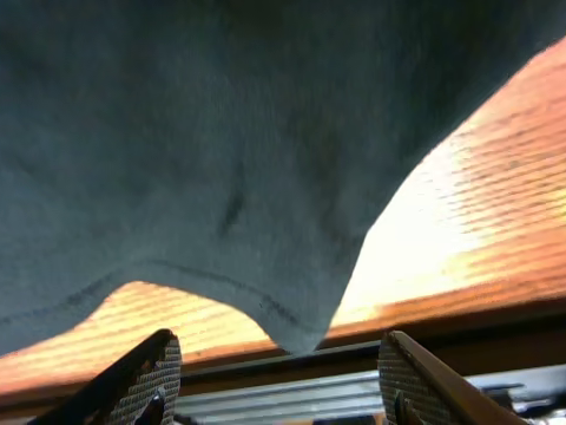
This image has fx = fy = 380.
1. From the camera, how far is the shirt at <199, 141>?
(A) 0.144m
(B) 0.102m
B
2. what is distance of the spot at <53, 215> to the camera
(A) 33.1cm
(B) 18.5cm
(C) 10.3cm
C
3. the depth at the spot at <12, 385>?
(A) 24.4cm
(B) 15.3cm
A
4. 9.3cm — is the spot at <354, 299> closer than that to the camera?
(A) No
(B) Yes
A
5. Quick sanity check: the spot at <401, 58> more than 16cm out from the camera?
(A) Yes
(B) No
B
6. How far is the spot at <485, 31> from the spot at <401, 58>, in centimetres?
1.7cm
